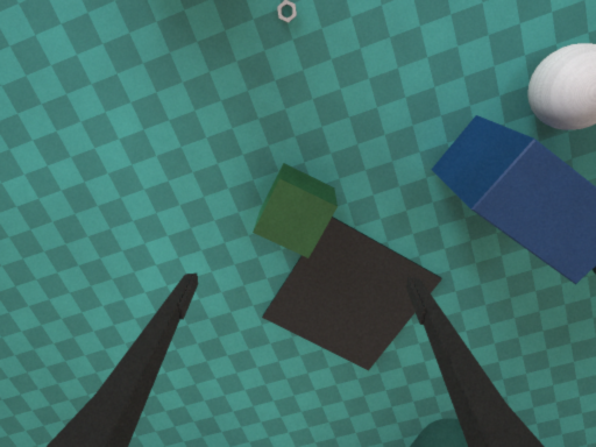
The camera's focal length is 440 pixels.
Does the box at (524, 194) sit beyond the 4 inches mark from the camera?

yes

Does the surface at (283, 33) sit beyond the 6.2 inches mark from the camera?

yes

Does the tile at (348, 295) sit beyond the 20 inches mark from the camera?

no

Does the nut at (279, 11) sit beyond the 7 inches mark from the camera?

yes

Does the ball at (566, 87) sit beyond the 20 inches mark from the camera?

no

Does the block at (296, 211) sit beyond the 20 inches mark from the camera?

no

